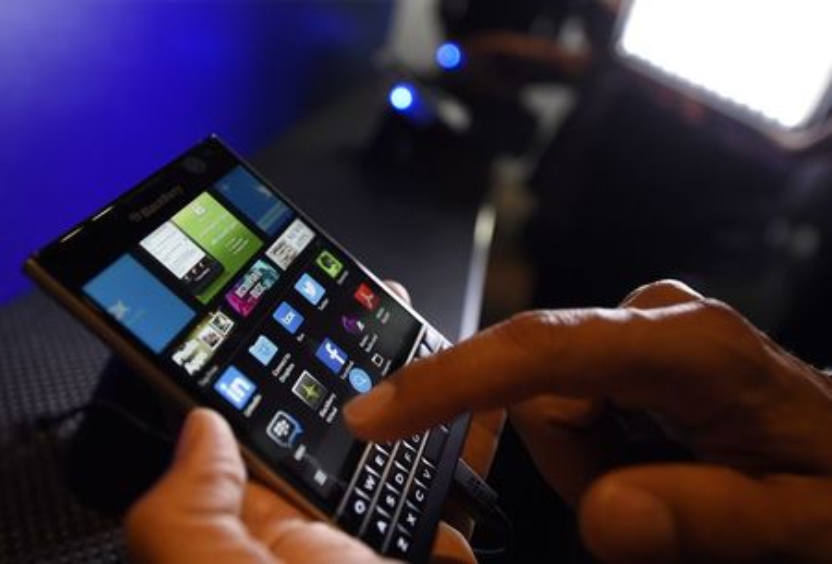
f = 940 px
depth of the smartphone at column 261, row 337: 26.1 cm.
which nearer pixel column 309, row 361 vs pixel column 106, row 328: Pixel column 106, row 328.
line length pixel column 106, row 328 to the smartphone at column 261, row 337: 4.7 cm.
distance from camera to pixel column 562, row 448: 28.8 cm.
